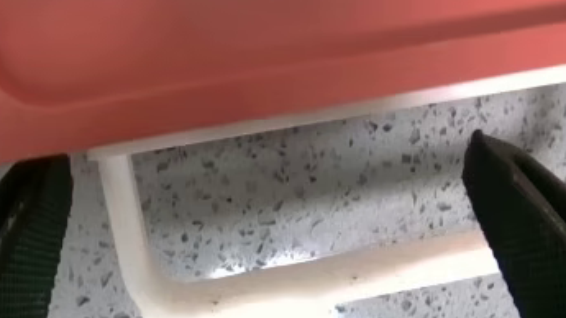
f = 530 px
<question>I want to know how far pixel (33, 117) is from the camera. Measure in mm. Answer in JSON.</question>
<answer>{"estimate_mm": 85}</answer>
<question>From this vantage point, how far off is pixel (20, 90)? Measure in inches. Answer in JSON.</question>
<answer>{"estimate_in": 3}</answer>
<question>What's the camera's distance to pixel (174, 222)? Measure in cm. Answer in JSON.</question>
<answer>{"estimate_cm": 17}</answer>
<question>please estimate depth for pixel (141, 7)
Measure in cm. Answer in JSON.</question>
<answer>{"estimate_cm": 9}</answer>
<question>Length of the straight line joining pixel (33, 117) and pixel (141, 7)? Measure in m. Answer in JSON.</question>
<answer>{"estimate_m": 0.03}</answer>
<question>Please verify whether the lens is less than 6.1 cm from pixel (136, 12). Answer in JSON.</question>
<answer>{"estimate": false}</answer>
